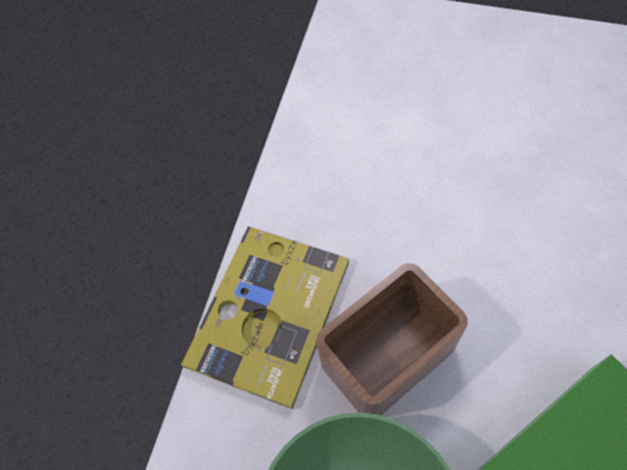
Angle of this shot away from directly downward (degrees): 27
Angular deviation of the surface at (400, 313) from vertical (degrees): 90
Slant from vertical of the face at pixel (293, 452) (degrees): 14
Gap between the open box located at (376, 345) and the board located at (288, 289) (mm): 7
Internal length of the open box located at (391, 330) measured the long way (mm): 92
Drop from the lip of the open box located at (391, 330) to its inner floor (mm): 62
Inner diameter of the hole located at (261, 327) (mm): 37
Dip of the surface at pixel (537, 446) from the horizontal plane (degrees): 0
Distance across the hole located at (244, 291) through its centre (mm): 8
